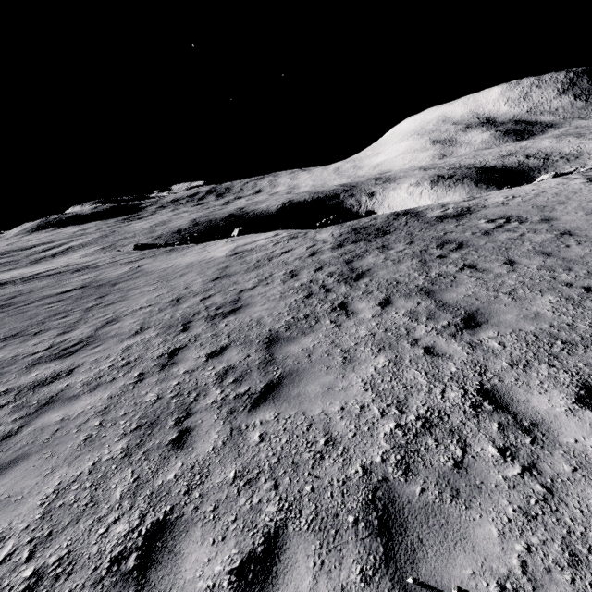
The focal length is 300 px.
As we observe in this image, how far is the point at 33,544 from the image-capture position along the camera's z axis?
2.87m

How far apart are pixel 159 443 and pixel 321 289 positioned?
6.14 m

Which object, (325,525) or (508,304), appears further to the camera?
(508,304)

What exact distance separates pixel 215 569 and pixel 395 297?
636cm

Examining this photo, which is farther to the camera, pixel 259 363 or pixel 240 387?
pixel 259 363

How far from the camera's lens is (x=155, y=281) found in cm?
1350

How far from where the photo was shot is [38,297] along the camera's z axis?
13797 millimetres

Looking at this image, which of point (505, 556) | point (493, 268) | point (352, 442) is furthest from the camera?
point (493, 268)

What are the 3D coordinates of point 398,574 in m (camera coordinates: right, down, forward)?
(0.78, 2.12, 2.25)

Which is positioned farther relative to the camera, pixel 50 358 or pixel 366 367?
pixel 50 358

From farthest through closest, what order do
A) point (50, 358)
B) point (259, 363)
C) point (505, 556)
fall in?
point (50, 358)
point (259, 363)
point (505, 556)

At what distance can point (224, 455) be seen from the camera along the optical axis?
360 cm

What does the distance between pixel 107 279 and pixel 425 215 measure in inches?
696

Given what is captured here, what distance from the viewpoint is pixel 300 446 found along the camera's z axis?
3.58m

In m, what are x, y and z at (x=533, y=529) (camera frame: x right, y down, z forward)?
(1.93, 1.90, 2.41)

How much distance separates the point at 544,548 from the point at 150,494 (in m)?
3.63

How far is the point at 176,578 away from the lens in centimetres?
244

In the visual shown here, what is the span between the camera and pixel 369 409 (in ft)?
13.2

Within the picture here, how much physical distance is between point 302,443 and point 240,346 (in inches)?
122

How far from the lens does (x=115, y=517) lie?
3.02 meters

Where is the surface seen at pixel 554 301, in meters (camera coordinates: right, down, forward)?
(5.25, 0.10, 6.02)

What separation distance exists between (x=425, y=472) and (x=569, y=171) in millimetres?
33644

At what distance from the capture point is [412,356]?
199 inches
